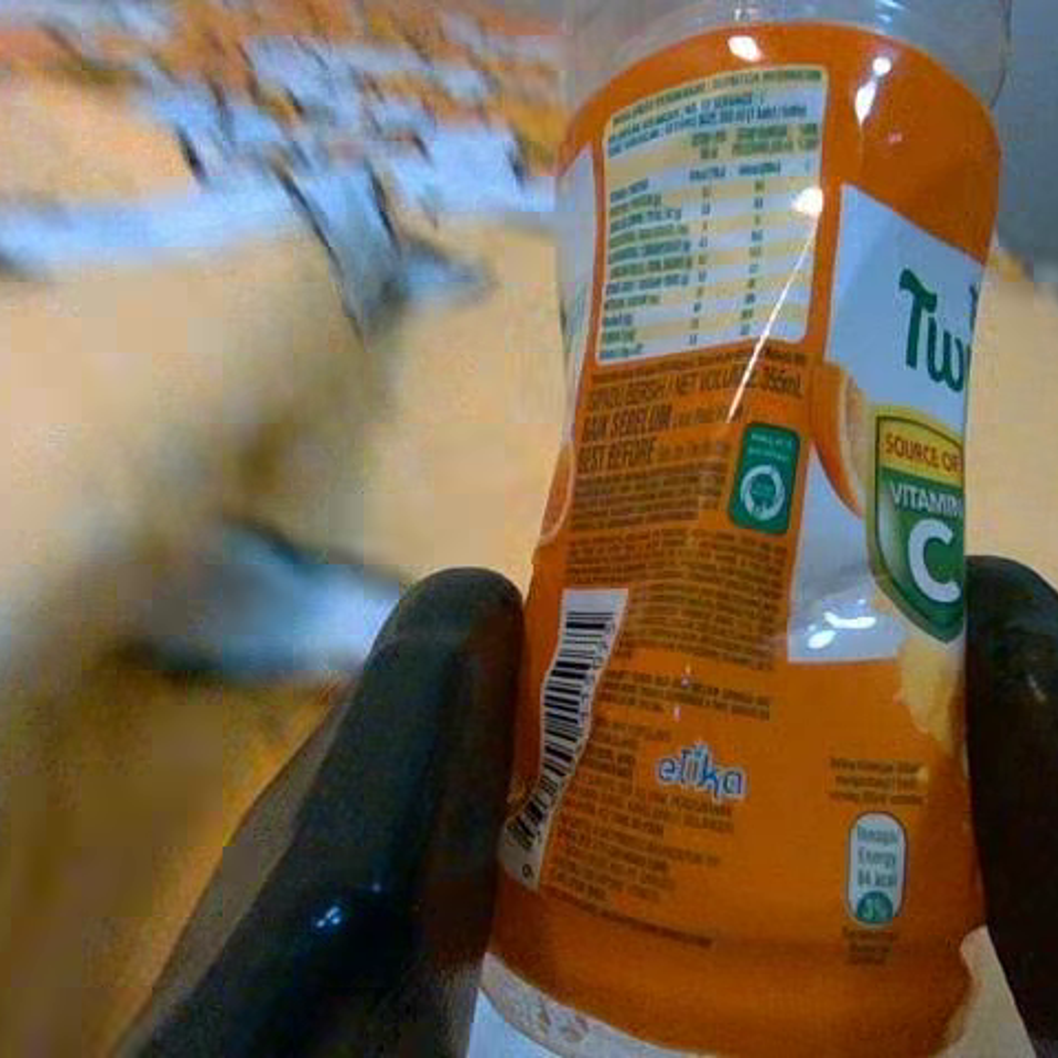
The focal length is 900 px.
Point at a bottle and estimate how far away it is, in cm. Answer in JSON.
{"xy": [741, 871], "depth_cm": 7.2}
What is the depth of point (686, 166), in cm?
8.4
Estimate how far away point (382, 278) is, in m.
0.386
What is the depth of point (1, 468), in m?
0.181
